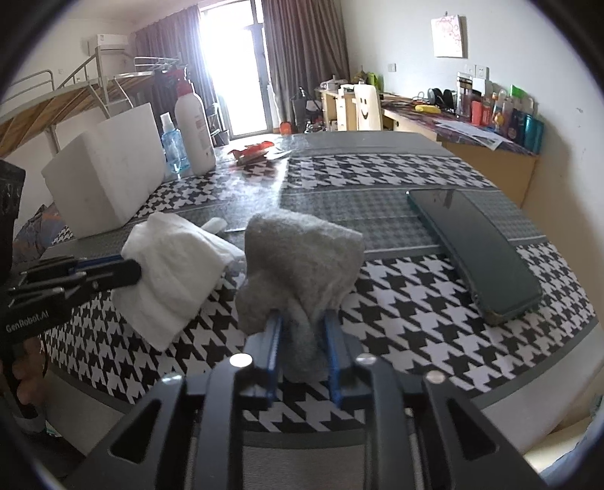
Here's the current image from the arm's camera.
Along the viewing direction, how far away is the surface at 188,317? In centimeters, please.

roughly 14.1 centimeters

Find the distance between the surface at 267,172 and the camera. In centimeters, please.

roughly 31.6 centimeters

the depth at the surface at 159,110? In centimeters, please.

roughly 275.8 centimeters

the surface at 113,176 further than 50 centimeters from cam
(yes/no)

no

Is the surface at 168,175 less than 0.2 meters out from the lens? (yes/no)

no

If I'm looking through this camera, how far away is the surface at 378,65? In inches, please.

roughly 66.4 inches

